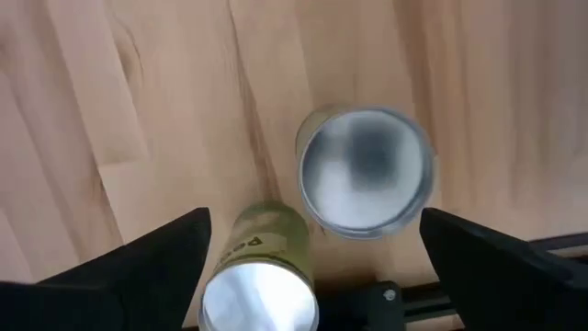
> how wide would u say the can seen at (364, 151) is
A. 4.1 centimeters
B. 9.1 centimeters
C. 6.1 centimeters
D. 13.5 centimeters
C. 6.1 centimeters
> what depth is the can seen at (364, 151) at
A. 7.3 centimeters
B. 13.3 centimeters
B. 13.3 centimeters
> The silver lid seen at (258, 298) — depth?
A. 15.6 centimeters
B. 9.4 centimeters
A. 15.6 centimeters
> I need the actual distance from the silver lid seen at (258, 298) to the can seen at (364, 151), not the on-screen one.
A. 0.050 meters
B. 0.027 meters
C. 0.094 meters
C. 0.094 meters
